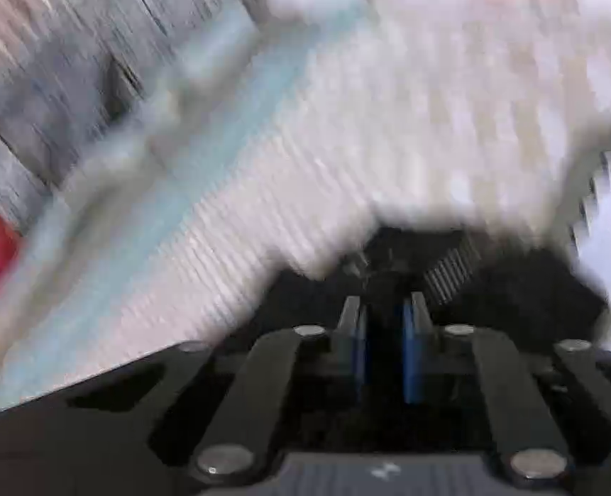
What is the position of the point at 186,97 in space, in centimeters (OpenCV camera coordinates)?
(-14.1, -17.1, 58.9)

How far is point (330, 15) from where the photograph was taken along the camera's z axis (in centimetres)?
45.1

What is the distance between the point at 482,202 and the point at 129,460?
18.4cm

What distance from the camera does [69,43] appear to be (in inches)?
27.58

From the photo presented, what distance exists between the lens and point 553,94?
21.3 cm

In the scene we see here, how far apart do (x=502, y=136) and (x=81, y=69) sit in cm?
63.7

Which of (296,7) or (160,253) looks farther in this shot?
(296,7)

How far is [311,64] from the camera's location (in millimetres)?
408

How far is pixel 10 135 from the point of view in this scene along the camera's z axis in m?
0.658

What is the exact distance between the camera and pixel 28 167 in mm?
647

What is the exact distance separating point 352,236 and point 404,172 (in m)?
0.041

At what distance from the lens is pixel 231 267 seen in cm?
31.0

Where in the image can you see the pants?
(507, 286)

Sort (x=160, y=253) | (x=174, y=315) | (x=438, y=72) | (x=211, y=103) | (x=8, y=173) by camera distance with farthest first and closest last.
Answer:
1. (x=8, y=173)
2. (x=211, y=103)
3. (x=160, y=253)
4. (x=174, y=315)
5. (x=438, y=72)

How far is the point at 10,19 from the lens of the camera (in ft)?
3.559

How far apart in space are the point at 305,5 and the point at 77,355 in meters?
0.407

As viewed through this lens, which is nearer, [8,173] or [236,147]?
[236,147]

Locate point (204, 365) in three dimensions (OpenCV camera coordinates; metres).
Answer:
(-0.017, 0.019, 0.085)
